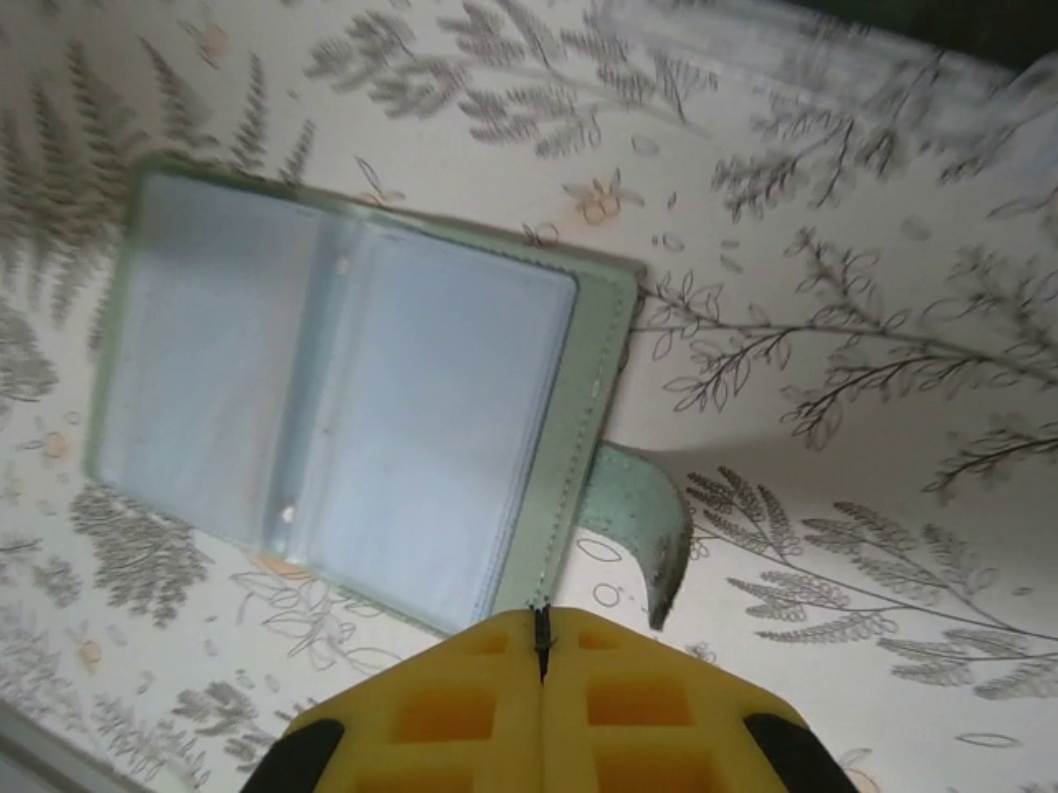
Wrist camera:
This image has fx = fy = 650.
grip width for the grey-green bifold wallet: 10.1 centimetres.
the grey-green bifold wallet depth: 17.0 centimetres.
